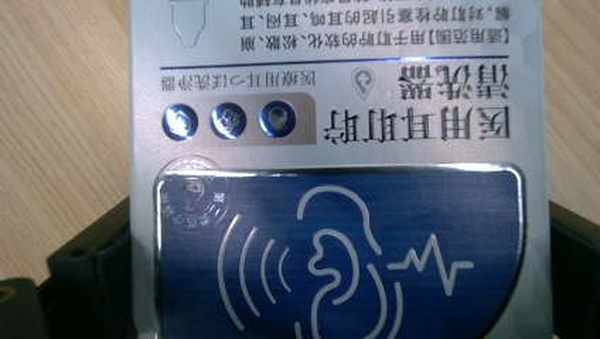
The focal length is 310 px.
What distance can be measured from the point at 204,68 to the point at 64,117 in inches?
2.81

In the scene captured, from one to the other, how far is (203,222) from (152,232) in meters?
0.011

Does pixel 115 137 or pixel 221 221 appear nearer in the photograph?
pixel 221 221

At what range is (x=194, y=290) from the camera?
0.199ft

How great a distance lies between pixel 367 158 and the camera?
6.0 cm

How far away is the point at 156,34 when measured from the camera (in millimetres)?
61

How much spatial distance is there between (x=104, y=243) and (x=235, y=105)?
0.036 m

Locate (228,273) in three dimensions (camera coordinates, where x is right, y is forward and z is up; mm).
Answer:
(-14, 60, -21)

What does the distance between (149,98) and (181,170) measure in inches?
0.63

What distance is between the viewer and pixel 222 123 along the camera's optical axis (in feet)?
0.199

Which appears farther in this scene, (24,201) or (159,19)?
(24,201)

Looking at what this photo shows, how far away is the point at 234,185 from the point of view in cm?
6.0

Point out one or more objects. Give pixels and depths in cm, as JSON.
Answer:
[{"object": "small silver carton", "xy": [333, 106], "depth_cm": 6.0}]

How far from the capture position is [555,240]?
63mm

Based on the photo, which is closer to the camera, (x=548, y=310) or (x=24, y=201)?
(x=548, y=310)

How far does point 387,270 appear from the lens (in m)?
0.059

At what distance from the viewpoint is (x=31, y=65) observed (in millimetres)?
102

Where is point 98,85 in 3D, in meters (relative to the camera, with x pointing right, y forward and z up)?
(-0.066, 0.101, 0.028)
